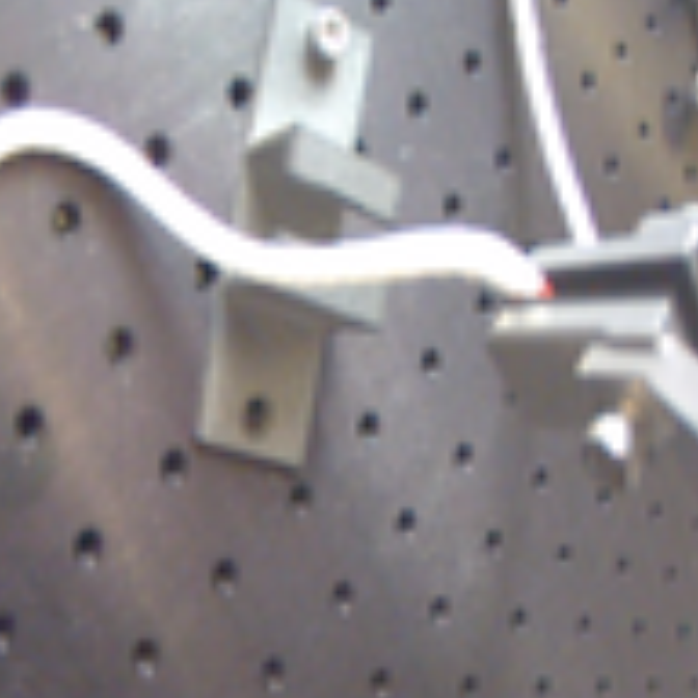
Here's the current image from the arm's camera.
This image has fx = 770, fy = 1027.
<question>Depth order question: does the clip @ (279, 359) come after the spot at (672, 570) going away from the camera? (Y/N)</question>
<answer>N</answer>
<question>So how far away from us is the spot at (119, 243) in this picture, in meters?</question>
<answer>about 0.165m</answer>
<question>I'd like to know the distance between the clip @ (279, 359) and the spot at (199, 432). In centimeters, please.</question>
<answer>about 2.4cm</answer>
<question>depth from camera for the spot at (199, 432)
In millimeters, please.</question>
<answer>about 174mm</answer>
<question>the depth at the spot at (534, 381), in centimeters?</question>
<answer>about 12.8cm</answer>
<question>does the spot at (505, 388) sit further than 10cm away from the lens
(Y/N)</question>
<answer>Y</answer>
